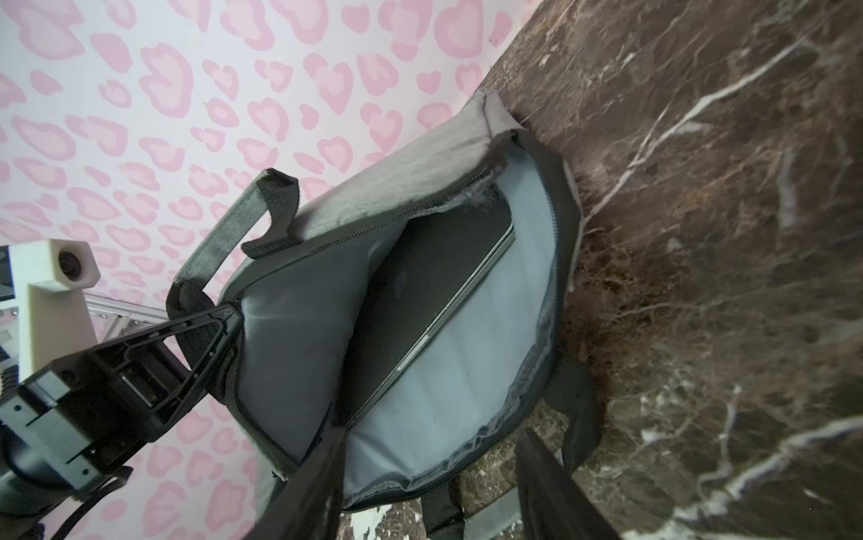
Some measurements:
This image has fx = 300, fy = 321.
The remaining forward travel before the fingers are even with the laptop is 8 inches.
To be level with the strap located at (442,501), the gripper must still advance 3 inches.
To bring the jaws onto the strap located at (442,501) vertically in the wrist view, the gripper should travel 7 inches down.
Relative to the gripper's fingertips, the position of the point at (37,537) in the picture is lower.
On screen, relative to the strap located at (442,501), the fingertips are higher.
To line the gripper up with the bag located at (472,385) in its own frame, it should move 1 inch right and 4 inches down.
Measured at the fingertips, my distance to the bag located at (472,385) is 7 inches.
